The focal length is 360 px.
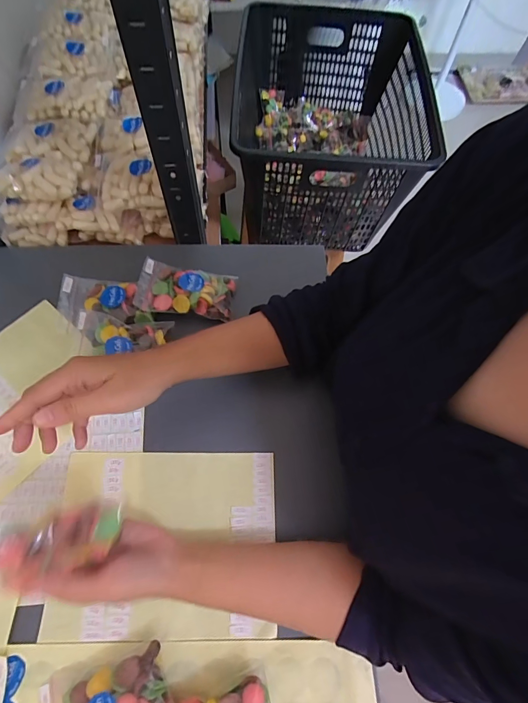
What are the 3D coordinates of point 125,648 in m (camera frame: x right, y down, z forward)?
(-0.121, 0.259, 0.288)

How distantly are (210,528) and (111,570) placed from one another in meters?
0.11

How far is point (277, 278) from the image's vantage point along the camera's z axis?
50.8 cm

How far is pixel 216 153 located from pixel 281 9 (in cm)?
39.4

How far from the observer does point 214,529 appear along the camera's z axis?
336mm

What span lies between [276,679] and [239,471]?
0.18 meters

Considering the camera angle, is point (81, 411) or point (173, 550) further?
point (173, 550)

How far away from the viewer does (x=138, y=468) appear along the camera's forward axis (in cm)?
35.3

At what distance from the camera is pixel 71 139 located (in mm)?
510

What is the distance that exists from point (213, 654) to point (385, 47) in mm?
1418

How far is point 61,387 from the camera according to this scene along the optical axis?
0.856 ft

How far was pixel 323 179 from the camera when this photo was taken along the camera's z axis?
3.008ft

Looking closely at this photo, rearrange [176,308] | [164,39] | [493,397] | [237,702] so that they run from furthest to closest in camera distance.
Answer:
[176,308]
[164,39]
[237,702]
[493,397]

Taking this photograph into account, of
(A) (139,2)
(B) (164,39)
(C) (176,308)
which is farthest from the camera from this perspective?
(C) (176,308)

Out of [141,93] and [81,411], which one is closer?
[81,411]

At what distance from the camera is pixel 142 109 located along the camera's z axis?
1.147 feet

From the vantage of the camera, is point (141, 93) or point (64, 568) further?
point (141, 93)

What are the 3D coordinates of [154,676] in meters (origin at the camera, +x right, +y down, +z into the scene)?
(-0.087, 0.257, 0.259)

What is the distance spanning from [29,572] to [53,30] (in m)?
0.80

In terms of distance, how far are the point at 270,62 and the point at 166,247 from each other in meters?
0.92

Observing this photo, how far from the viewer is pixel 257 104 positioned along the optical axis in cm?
111.8

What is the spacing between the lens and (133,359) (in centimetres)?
28.6

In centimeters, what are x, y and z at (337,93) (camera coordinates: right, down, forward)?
(22.1, -78.1, 116.1)
